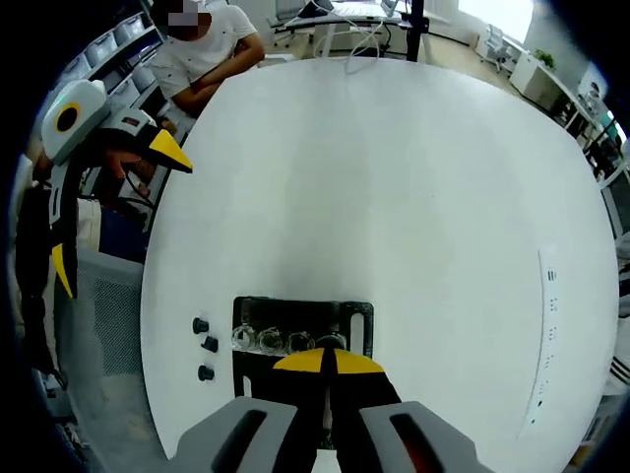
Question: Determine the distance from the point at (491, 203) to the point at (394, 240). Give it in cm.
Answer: 15.1 cm

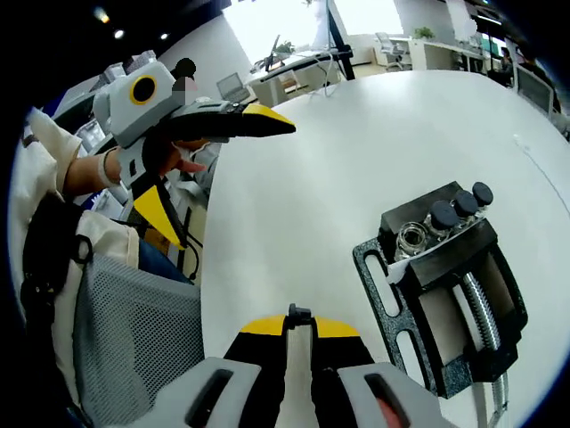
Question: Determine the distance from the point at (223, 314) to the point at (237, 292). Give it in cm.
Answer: 3.0 cm

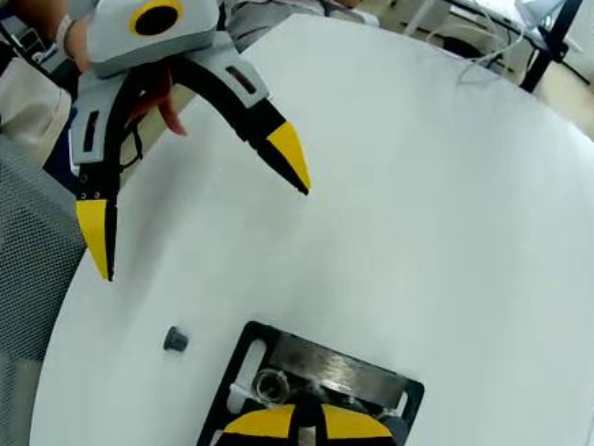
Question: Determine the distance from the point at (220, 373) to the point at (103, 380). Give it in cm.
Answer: 10.8 cm

